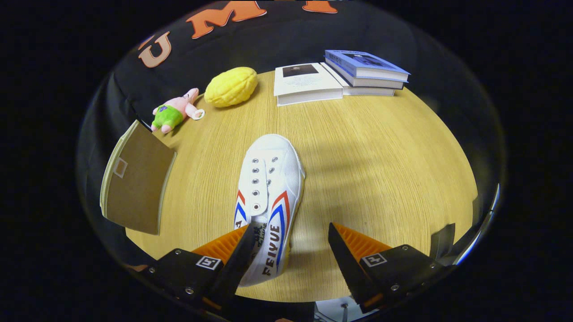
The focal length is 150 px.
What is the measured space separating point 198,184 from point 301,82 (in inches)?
14.03

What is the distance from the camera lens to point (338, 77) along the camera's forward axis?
29.9cm

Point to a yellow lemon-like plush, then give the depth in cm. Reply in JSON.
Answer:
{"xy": [231, 86], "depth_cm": 29.7}

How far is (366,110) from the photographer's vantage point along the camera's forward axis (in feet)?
0.88

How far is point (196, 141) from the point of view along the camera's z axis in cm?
32.5

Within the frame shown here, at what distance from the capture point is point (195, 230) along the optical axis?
201 mm

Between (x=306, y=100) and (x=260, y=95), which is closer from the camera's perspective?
(x=306, y=100)

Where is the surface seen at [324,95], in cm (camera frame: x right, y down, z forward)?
(7.7, -18.7, 29.4)

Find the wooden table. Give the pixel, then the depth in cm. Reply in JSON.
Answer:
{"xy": [380, 170], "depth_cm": 19.8}

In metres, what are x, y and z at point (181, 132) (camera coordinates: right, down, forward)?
(-0.367, -0.134, 0.380)

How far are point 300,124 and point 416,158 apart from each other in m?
0.24

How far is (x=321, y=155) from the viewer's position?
232mm

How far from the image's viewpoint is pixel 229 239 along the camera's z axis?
0.11 meters

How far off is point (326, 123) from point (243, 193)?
0.21m

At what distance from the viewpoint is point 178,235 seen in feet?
0.66

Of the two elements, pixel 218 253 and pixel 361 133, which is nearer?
pixel 218 253

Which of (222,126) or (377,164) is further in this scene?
(222,126)

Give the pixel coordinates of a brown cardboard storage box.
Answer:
(134, 183)

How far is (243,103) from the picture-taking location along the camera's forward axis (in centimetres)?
36.6

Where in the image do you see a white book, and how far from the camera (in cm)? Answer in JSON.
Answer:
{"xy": [306, 82], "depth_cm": 30.3}

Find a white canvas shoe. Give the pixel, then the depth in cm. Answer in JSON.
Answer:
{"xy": [268, 188], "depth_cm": 16.7}

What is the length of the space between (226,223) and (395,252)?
0.22 metres
